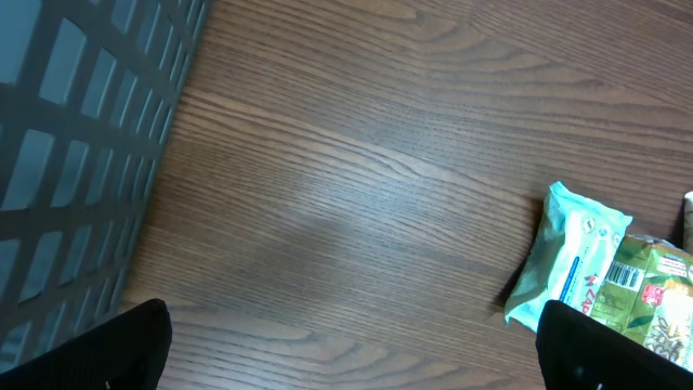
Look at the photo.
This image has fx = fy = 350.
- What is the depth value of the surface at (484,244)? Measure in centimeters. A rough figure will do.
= 31
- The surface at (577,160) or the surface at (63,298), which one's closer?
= surface at (63,298)
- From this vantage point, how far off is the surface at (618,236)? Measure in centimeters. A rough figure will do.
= 29
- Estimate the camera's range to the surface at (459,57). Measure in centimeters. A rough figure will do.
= 30
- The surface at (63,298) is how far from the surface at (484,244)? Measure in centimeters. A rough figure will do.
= 29
